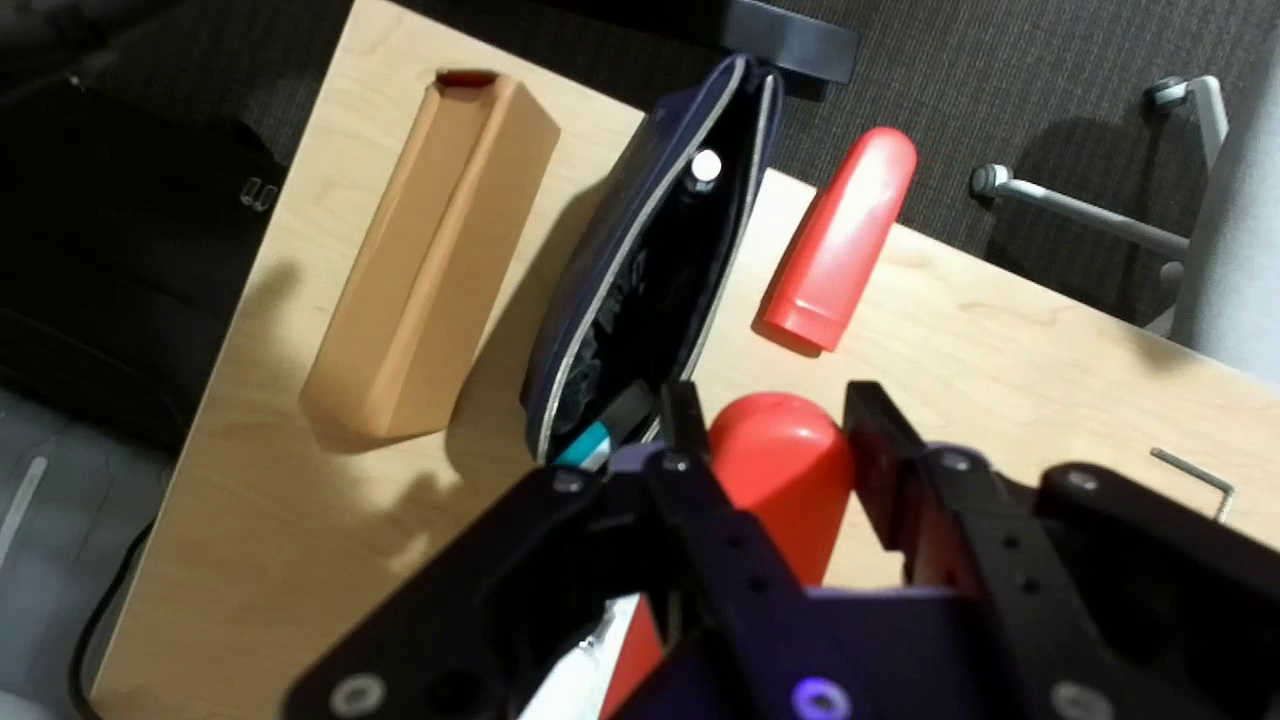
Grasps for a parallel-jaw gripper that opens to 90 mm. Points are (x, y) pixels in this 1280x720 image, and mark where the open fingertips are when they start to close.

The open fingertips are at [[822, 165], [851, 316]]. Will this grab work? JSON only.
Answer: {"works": false, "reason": "slips"}

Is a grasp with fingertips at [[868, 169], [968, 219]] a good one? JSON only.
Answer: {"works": false, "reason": "finger_hits_object"}

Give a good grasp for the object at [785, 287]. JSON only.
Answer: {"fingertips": [[788, 211], [889, 262]]}

